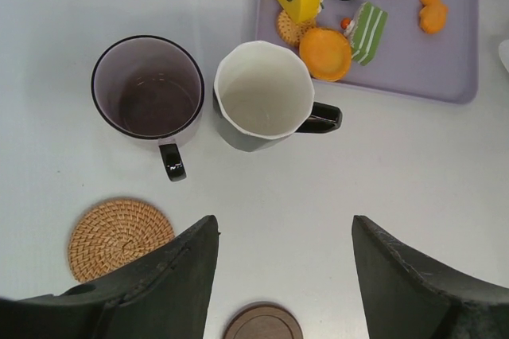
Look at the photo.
The arm must reach the mauve mug located at (x=147, y=77), starting from the dark mug located at (x=266, y=107); which direction across the image is that, left or right? left
If this photo were cut into a left photo and a right photo, which one, left or right, would the tray located at (x=424, y=65) mostly be missing from? left
To get the mauve mug located at (x=147, y=77) farther from the gripper, should someone slide it left or right in the camera image? left
Between saying the wicker coaster located at (x=124, y=228) is on the photo's right and saying it is on the photo's left, which is the mistake, the second or the first? the first
If each half of the frame held a separate inventory, which half's inventory, left or right, would contain the tray located at (x=424, y=65)? right
